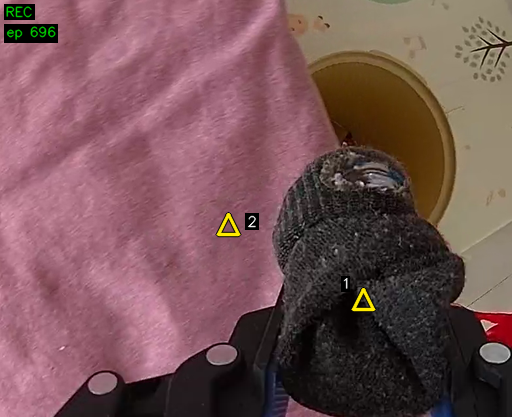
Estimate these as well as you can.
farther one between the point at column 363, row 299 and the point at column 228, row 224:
The point at column 228, row 224
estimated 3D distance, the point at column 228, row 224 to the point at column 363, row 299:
0.154 m
